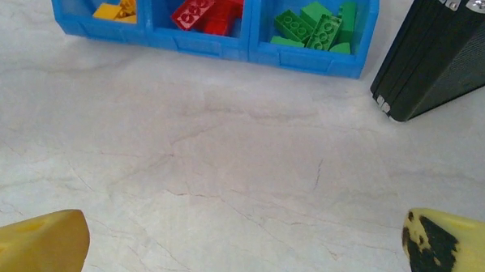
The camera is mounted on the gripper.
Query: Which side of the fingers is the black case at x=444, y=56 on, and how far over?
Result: 7.4 in right
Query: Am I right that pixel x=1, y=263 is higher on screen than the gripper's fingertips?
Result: no
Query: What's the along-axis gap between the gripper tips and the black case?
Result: 8.5 in
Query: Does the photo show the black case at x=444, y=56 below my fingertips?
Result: no
